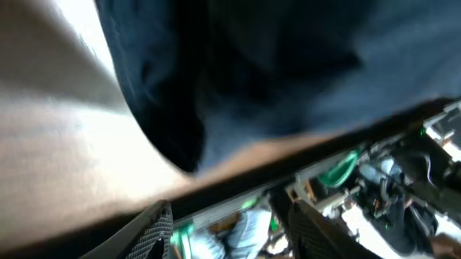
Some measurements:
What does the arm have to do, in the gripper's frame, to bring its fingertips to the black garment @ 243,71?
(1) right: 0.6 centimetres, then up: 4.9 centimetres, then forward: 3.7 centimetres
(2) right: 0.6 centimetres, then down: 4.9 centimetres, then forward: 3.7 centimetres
1
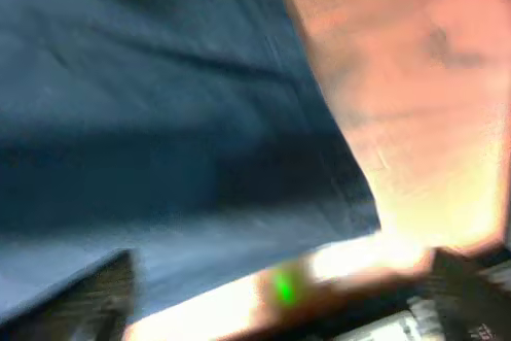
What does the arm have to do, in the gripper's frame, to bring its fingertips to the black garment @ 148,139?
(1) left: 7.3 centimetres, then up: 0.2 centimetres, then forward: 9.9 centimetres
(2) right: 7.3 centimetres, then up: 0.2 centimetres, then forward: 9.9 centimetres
1
